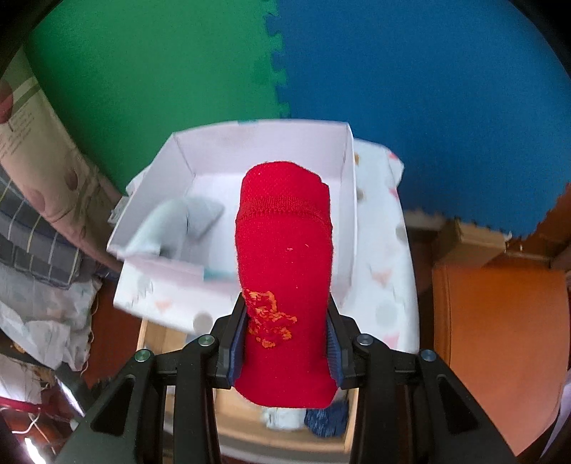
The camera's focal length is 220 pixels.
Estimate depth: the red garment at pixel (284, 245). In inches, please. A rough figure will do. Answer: 3 in from the camera.
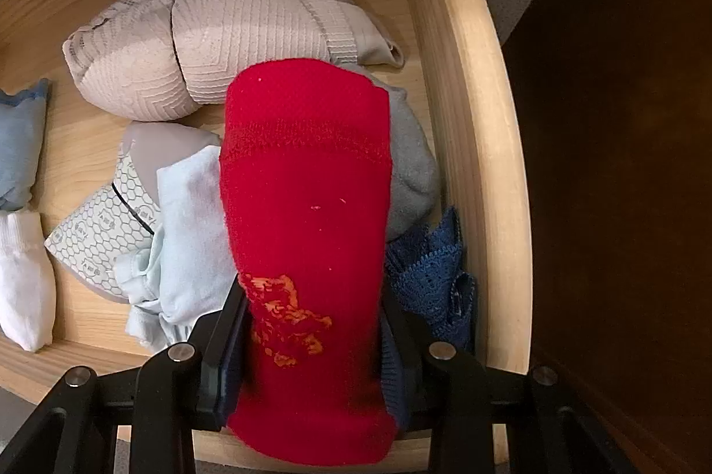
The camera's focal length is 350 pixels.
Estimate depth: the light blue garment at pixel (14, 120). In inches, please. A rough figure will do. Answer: 8 in from the camera.
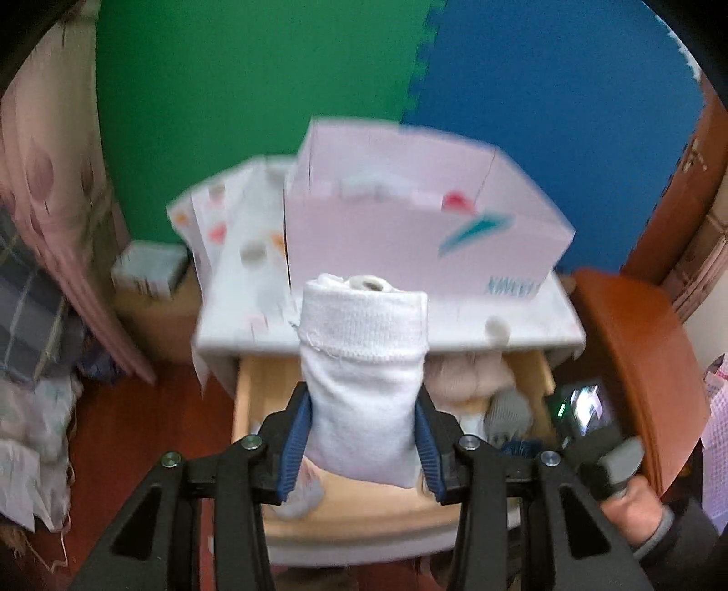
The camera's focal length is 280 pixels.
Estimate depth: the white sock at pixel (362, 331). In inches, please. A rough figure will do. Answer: 4 in from the camera.
